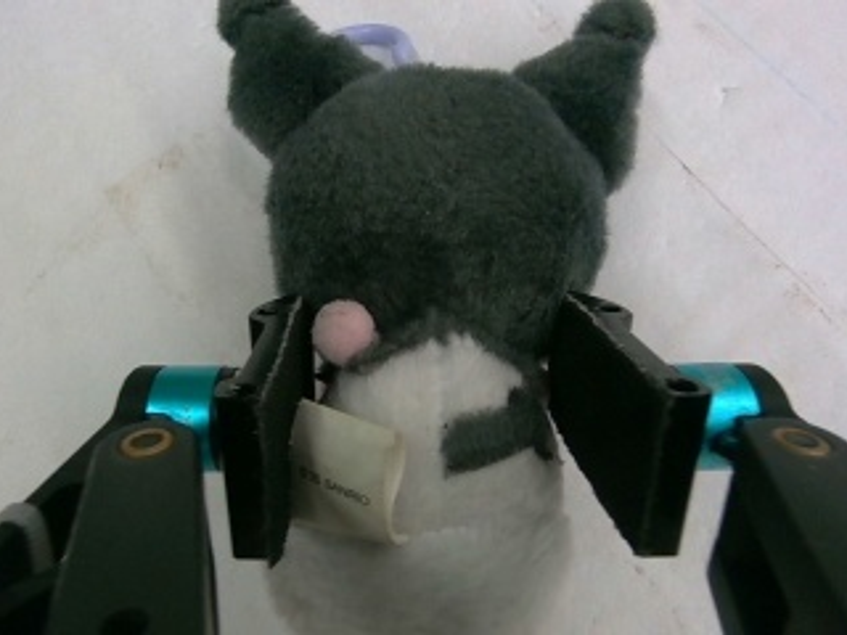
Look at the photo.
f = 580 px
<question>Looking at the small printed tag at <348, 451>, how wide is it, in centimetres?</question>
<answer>Approximately 1.6 centimetres</answer>
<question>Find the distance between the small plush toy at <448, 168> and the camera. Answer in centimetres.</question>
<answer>Approximately 8.2 centimetres</answer>
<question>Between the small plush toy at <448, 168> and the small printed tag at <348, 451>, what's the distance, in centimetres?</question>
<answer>Approximately 4.2 centimetres</answer>
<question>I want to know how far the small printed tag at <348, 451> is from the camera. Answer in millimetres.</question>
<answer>Approximately 80 millimetres</answer>
